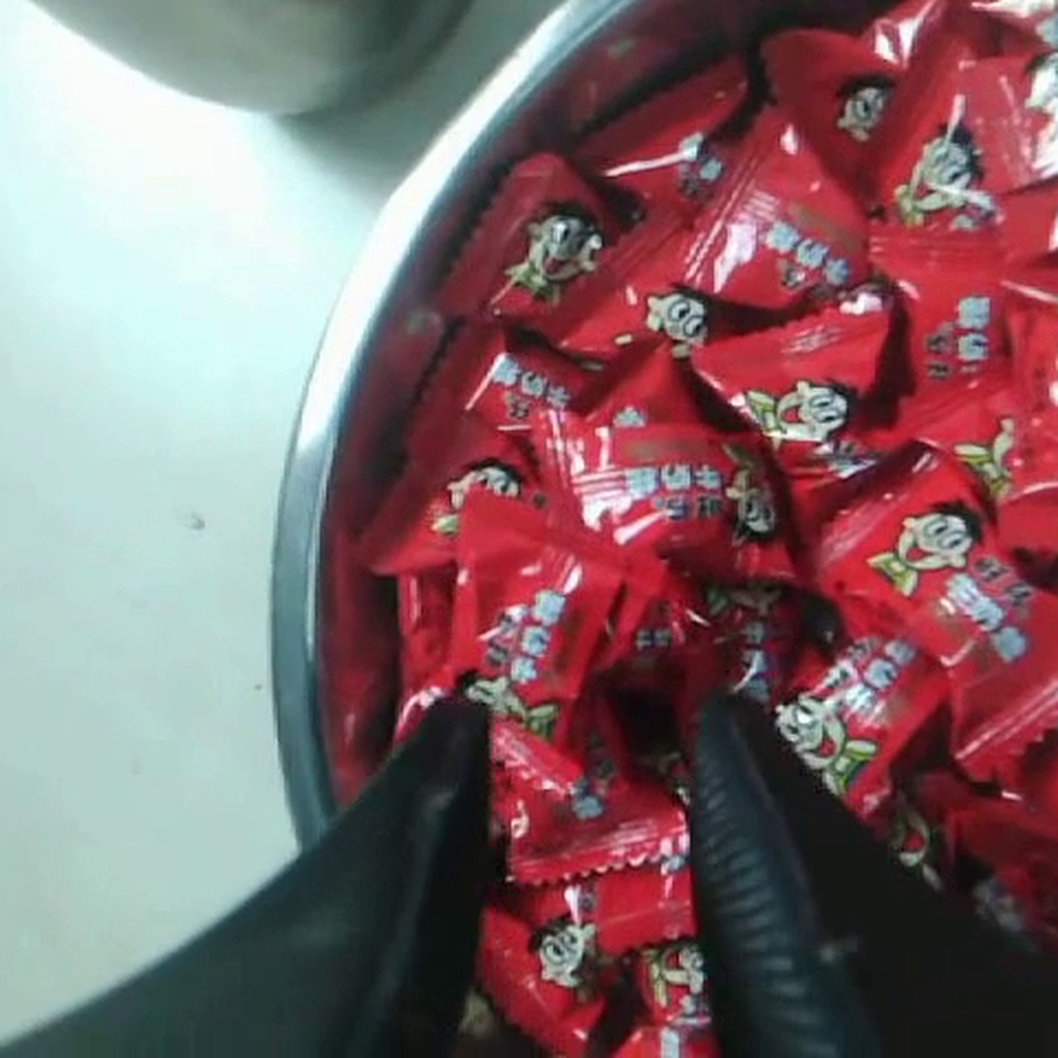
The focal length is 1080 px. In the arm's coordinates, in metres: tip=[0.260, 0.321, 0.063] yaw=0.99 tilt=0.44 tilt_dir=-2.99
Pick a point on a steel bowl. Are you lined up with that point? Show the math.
Steel bowl: at (598, 54)
Where the gripper would land: (693, 674)
Gap right in the picture ≈ -0.015 m
Gap up in the picture ≈ 0.094 m
Picture right, in the arm's axes = (cos(yaw), sin(yaw)) = (cos(0.99), sin(0.99)) = (0.549, 0.836)
Picture up, in the arm's axes = (-sin(yaw), cos(yaw)) = (-0.836, 0.549)
Move = gap right × picture right + gap up × picture up = -0.015 × (0.549, 0.836) + 0.094 × (-0.836, 0.549) = (-0.087, 0.039) m
Target = tip + move = (0.260, 0.321) + (-0.087, 0.039) = (0.173, 0.360) m
Distance to move = √((-0.087)² + 0.039²) = 0.095 m
Lined up (within 0.02 m)? 0.095 ≥ 0.02, so no
